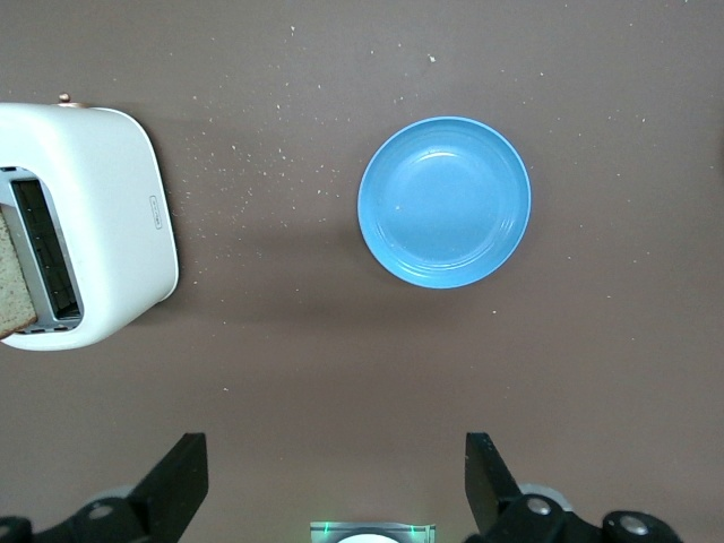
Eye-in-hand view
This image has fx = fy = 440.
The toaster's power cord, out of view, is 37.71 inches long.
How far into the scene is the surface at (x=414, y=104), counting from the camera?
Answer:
49.3 cm
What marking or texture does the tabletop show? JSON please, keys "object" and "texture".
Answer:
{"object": "tabletop", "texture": "smooth brownish-gray with scattered small light specks"}
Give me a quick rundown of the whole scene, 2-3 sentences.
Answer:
A white toaster with a slice of bread at its slot sits at the left edge, and an empty round blue plate sits right of center on a brownish-gray surface. Small light crumbs or specks are scattered over the surface. Two black gripper fingers reach in from the bottom, with part of a pale device visible between them.
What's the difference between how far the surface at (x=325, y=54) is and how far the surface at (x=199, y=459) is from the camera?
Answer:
33.4 cm
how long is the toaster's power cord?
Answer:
The toaster's power cord is 37.71 inches long.
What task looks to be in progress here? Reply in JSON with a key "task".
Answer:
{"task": "handling bread at a toaster, probably moving it between the toaster and the plate"}
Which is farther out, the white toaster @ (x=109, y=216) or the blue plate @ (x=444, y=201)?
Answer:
the blue plate
